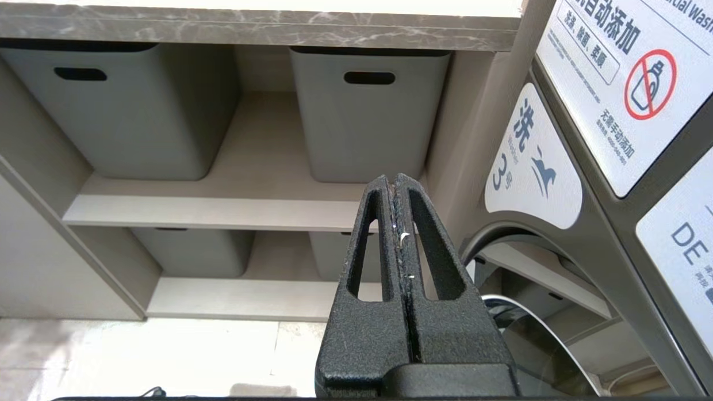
Prompt: For the point at (325, 73) and the point at (146, 306), which is farther from the camera?
Response: The point at (146, 306)

Prompt: Camera distance of the point at (187, 334) (centimetres)?
Response: 101.9 centimeters

Prompt: The point at (301, 367) closer than 190 centimeters to the lens?
Response: Yes

Prompt: Of the two, the point at (77, 312) and the point at (536, 59), which one is farther back?
Response: The point at (77, 312)

Prompt: In this picture, how far from the camera is the point at (513, 144) (centimetres)?
Response: 34.5 centimeters

Prompt: The point at (77, 312) from the point at (325, 73), distance (centimetres)?
Response: 93.3 centimeters

Prompt: Measure the straight-line distance from the point at (536, 59) to the point at (187, 334). I need it in centimetres.
Response: 105.0 centimeters

Prompt: how far apart the point at (513, 144) and the point at (146, 306)
I need it in centimetres.
Response: 103.6 centimeters

